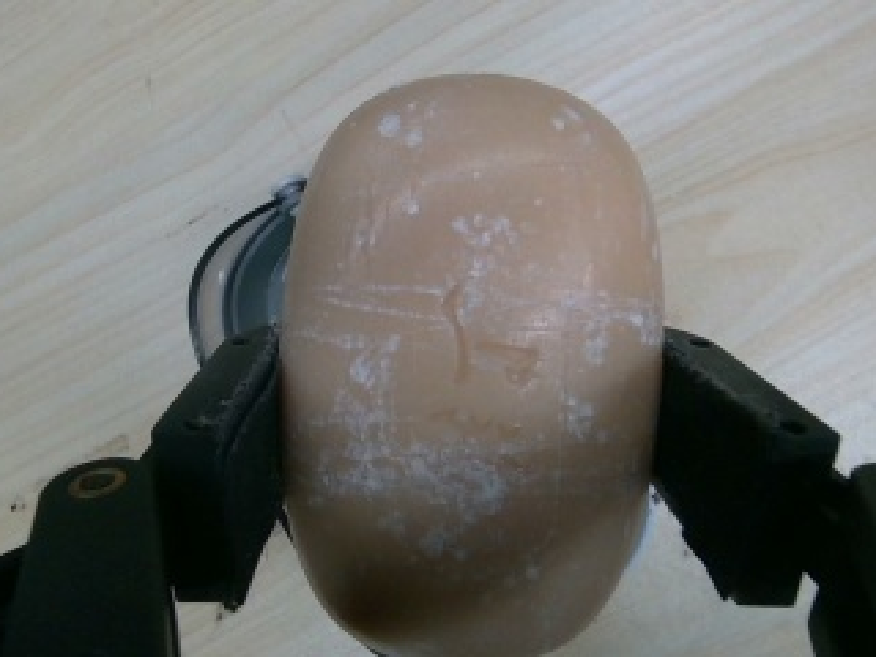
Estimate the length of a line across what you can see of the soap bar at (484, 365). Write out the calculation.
Actual span ≈ 5.1 cm
Edge pixels: (283, 365), (658, 365)
Span in pixels = 658 - 283 = 375 px
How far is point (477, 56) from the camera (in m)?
0.20
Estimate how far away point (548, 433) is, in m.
0.07
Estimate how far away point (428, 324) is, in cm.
7.4
